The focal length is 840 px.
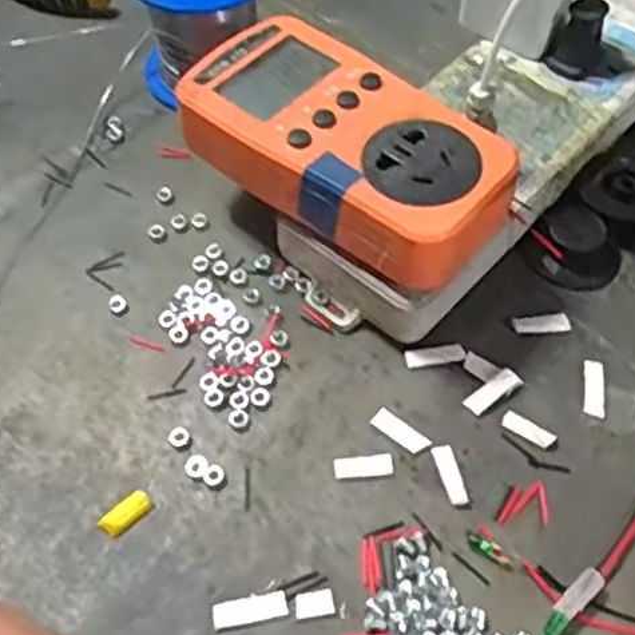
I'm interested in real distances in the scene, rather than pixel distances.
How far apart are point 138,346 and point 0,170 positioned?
0.422 feet

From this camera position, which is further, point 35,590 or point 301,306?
point 301,306

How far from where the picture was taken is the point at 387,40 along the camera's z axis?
44.9 centimetres

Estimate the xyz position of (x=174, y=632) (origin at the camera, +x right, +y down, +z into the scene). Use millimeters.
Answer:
(-45, 100, 272)

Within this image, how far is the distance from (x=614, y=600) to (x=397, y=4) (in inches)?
13.30

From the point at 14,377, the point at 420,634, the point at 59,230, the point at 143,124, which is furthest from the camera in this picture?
the point at 143,124

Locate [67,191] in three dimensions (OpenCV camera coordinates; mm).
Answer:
(-117, -59, 387)

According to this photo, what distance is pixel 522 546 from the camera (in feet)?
0.936

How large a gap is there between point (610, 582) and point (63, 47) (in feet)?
1.199

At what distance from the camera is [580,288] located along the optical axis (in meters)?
0.349

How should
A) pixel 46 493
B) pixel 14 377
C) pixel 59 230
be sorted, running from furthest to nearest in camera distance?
1. pixel 59 230
2. pixel 14 377
3. pixel 46 493

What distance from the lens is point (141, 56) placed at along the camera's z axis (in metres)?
0.423

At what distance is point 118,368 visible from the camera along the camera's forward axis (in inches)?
13.04

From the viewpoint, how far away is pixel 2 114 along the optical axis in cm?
42.6

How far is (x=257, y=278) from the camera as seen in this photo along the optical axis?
1.147ft

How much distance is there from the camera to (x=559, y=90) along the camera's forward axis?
377 millimetres

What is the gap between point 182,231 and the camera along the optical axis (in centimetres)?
36.9

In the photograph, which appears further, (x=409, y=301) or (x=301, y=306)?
(x=301, y=306)

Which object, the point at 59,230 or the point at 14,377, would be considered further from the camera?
the point at 59,230

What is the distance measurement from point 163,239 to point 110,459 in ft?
0.337

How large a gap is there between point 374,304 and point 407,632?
0.117m

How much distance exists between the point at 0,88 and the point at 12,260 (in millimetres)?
119

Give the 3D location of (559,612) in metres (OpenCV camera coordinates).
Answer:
(0.076, 0.092, 0.268)
